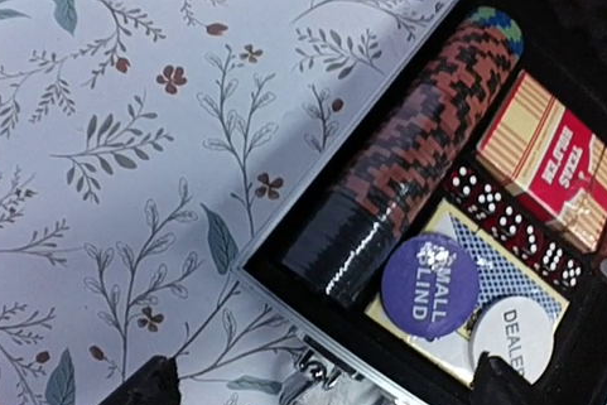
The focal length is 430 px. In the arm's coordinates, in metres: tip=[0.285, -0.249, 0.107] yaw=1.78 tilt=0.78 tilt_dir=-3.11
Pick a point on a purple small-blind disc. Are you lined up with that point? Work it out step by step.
Purple small-blind disc: pixel (430, 287)
Going straight down, the gripper lands at: (290, 342)
Gap right in the image ≈ 0.058 m
Gap up in the image ≈ 0.024 m
Image right, in the arm's axes = (cos(yaw), sin(yaw)) = (cos(1.78), sin(1.78)) = (-0.208, 0.978)
Image up, in the arm's axes = (-sin(yaw), cos(yaw)) = (-0.978, -0.208)
Move = gap right × image right + gap up × image up = 0.058 × (-0.208, 0.978) + 0.024 × (-0.978, -0.208) = (-0.036, 0.052) m
Target = tip + move = (0.285, -0.249) + (-0.036, 0.052) = (0.249, -0.197) m
Length of the move = √((-0.036)² + 0.052²) = 0.063 m
Lined up (within 0.02 m)? 0.063 ≥ 0.02, so no
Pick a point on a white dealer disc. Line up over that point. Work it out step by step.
White dealer disc: pixel (519, 336)
Going straight down, the gripper lands at: (290, 342)
Gap right in the image ≈ 0.104 m
Gap up in the image ≈ -0.002 m
Image right, in the arm's axes = (cos(yaw), sin(yaw)) = (cos(1.78), sin(1.78)) = (-0.208, 0.978)
Image up, in the arm's axes = (-sin(yaw), cos(yaw)) = (-0.978, -0.208)
Move = gap right × image right + gap up × image up = 0.104 × (-0.208, 0.978) + (-0.002) × (-0.978, -0.208) = (-0.020, 0.102) m
Target = tip + move = (0.285, -0.249) + (-0.020, 0.102) = (0.265, -0.147) m
Length of the move = √((-0.020)² + 0.102²) = 0.104 m
Lined up before the move (within 0.02 m)? 0.104 ≥ 0.02, so no
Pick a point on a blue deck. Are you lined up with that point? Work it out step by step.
Blue deck: pixel (519, 274)
Going straight down, the gripper lands at: (290, 342)
Gap right in the image ≈ 0.107 m
Gap up in the image ≈ 0.028 m
Image right, in the arm's axes = (cos(yaw), sin(yaw)) = (cos(1.78), sin(1.78)) = (-0.208, 0.978)
Image up, in the arm's axes = (-sin(yaw), cos(yaw)) = (-0.978, -0.208)
Move = gap right × image right + gap up × image up = 0.107 × (-0.208, 0.978) + 0.028 × (-0.978, -0.208) = (-0.050, 0.099) m
Target = tip + move = (0.285, -0.249) + (-0.050, 0.099) = (0.235, -0.150) m
Length of the move = √((-0.050)² + 0.099²) = 0.111 m
Lined up (within 0.02 m)? 0.111 ≥ 0.02, so no
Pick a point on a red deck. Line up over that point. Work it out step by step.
Red deck: pixel (553, 160)
Going straight down, the gripper lands at: (290, 342)
Gap right in the image ≈ 0.137 m
Gap up in the image ≈ 0.087 m
Image right, in the arm's axes = (cos(yaw), sin(yaw)) = (cos(1.78), sin(1.78)) = (-0.208, 0.978)
Image up, in the arm's axes = (-sin(yaw), cos(yaw)) = (-0.978, -0.208)
Move = gap right × image right + gap up × image up = 0.137 × (-0.208, 0.978) + 0.087 × (-0.978, -0.208) = (-0.114, 0.116) m
Target = tip + move = (0.285, -0.249) + (-0.114, 0.116) = (0.171, -0.133) m
Length of the move = √((-0.114)² + 0.116²) = 0.163 m
Lined up before the move (within 0.02 m)? 0.163 ≥ 0.02, so no
